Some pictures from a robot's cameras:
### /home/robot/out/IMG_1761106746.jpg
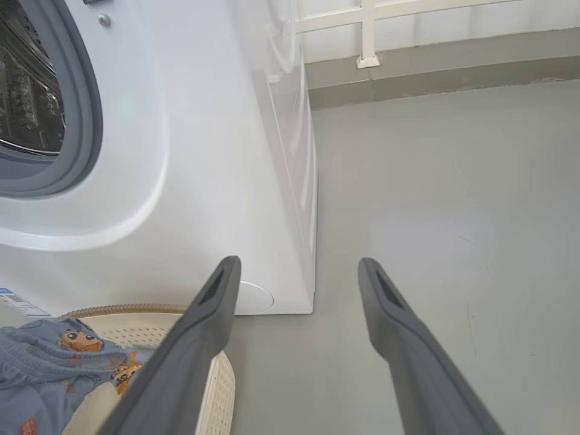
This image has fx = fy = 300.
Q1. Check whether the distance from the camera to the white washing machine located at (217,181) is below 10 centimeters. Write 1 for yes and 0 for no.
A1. 0

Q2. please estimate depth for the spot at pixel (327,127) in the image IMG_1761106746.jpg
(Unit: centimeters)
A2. 89.2 centimeters

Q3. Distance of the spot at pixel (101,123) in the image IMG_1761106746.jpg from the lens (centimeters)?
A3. 26.4 centimeters

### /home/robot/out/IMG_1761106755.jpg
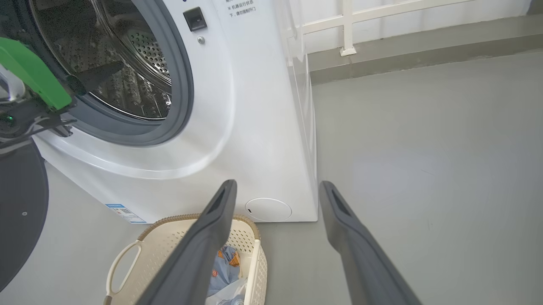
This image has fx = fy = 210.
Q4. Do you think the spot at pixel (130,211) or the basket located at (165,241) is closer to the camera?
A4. the basket located at (165,241)

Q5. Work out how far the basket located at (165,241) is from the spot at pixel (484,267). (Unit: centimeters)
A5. 62.8 centimeters

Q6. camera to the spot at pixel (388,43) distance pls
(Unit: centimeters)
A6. 97.4 centimeters

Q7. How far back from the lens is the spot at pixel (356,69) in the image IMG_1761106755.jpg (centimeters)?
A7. 93.5 centimeters

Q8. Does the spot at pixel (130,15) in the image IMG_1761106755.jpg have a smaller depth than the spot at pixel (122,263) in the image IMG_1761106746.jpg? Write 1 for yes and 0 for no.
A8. 0

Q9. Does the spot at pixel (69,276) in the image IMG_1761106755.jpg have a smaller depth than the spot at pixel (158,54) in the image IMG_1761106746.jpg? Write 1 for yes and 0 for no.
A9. 0

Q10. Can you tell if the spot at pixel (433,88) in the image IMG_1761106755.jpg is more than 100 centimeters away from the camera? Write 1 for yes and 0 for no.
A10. 0

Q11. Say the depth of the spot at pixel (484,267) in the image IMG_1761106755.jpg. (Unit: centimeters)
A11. 35.3 centimeters

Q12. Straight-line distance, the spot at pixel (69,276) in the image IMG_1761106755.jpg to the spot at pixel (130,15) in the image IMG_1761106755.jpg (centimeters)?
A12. 74.1 centimeters

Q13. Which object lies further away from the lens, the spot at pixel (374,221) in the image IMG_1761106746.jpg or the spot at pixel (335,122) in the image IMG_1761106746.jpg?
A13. the spot at pixel (335,122) in the image IMG_1761106746.jpg

